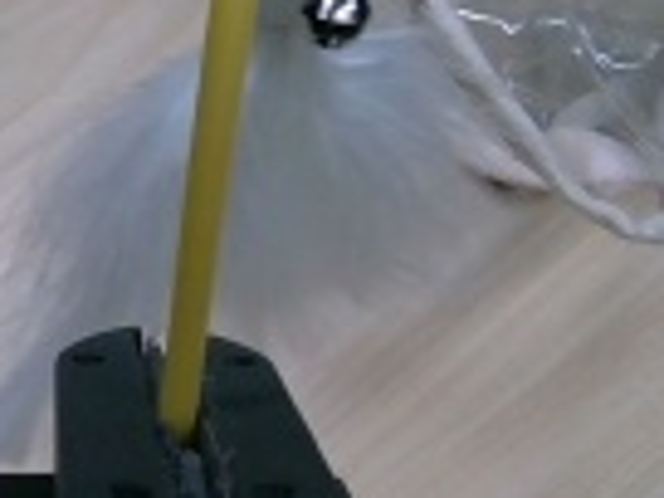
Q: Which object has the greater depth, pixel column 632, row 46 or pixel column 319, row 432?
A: Pixel column 632, row 46 is the farther one.
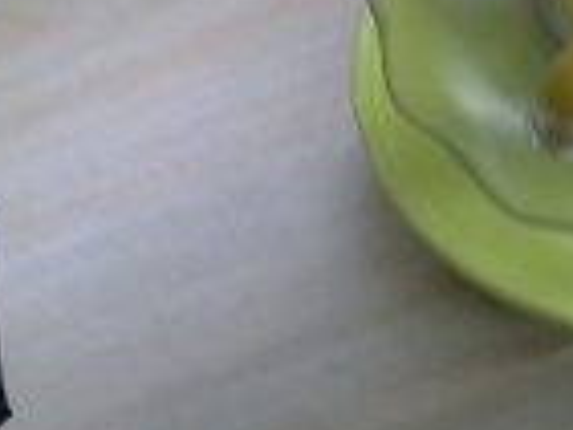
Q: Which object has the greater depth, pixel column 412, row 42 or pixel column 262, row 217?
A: Pixel column 262, row 217 is the farther one.
